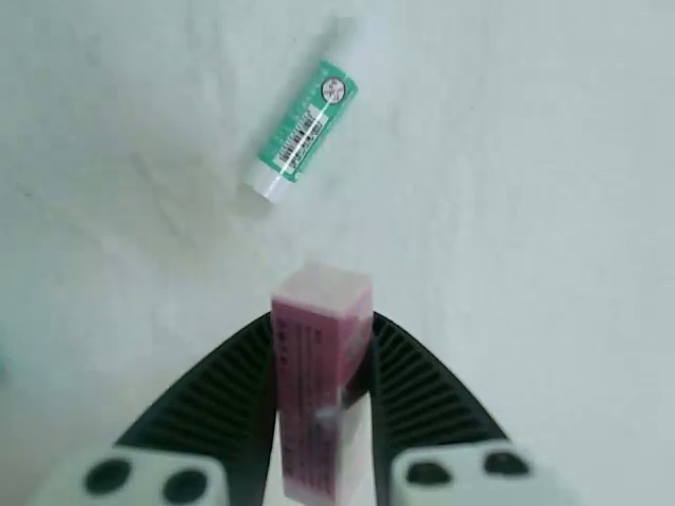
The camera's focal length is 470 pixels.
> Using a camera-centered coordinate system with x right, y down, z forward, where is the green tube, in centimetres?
(-2.0, -5.5, 20.3)
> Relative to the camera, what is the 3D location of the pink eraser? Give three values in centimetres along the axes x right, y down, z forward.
(-0.6, 4.1, 11.5)
